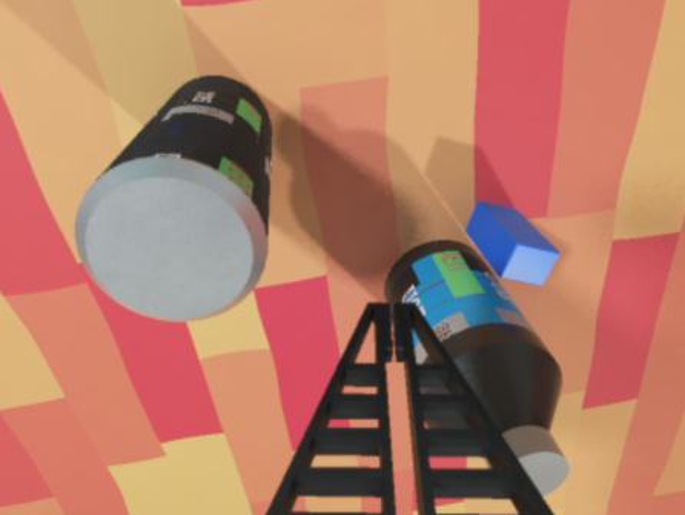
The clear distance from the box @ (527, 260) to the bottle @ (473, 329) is 8 millimeters.
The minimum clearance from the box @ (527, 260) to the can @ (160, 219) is 123 millimeters.
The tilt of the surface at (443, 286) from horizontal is 90°.
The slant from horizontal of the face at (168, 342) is 0°.
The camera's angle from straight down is 30°.
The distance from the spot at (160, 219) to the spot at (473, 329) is 150 millimeters.
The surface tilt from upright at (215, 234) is 90°.
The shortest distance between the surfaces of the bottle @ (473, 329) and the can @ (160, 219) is 101 millimeters.
